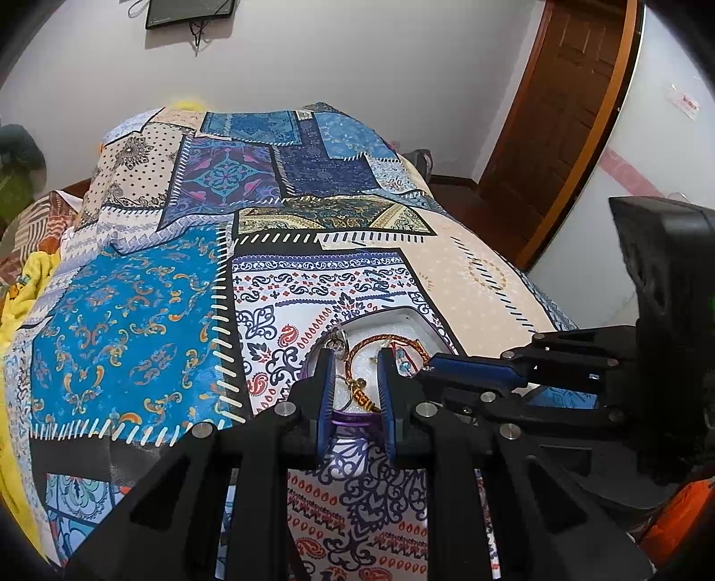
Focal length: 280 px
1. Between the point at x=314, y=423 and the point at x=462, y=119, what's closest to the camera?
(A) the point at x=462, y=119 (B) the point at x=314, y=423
B
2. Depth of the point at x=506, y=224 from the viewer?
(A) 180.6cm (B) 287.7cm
A
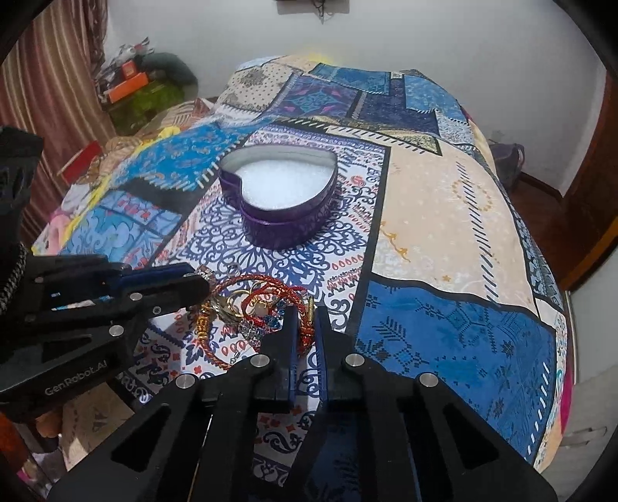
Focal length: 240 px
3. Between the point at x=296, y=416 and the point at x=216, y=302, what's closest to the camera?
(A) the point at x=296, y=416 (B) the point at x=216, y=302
A
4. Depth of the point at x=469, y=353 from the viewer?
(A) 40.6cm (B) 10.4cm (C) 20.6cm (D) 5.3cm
B
